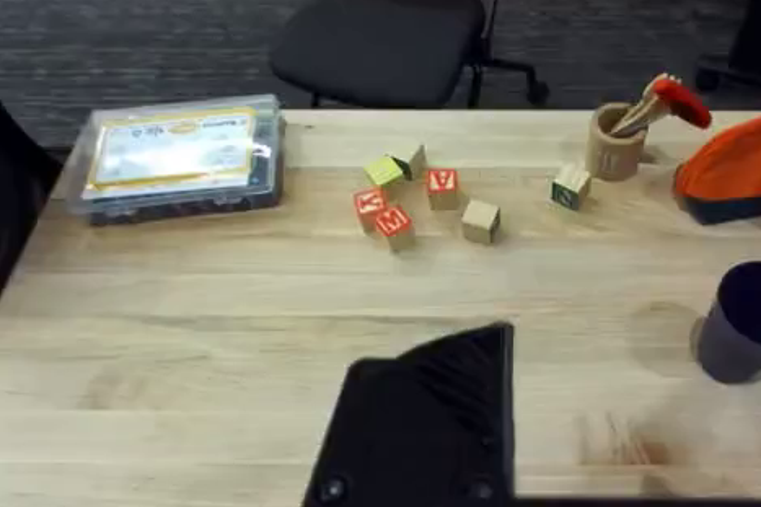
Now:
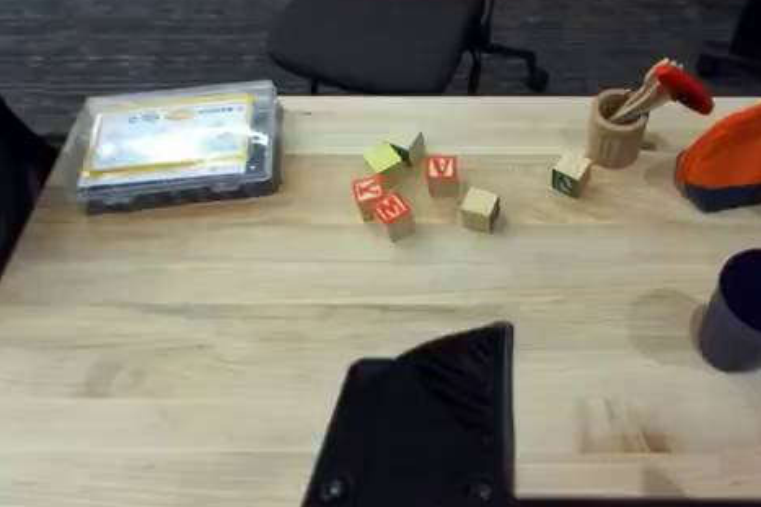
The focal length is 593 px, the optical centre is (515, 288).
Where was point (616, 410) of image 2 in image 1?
[616, 422]
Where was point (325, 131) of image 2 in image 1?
[326, 144]
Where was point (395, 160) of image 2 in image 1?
[396, 173]
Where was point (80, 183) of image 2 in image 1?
[84, 196]
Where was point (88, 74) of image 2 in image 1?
[92, 87]
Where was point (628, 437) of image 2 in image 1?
[627, 450]
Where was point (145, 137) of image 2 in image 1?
[149, 150]
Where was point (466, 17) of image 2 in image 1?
[467, 31]
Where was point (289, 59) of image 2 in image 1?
[291, 73]
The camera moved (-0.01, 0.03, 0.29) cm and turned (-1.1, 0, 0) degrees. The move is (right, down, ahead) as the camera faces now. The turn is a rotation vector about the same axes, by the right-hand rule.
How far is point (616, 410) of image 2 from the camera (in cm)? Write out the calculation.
Match in image 1: (616, 422)
Lens distortion: small
Corrected for the turn = (616, 422) rotated by (1.1, 0, 0) degrees = (616, 410)
Disparity in x = 616 - 616 = 0 px, too small to triangulate
Depth by eye ≈ 51.1 cm
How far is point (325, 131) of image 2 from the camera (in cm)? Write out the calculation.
Match in image 1: (326, 144)
Lens distortion: small
Corrected for the turn = (326, 144) rotated by (1.1, 0, 0) degrees = (325, 132)
Disparity in y = 132 - 131 = 1 px, too small to triangulate
Depth by eye ≈ 66.6 cm
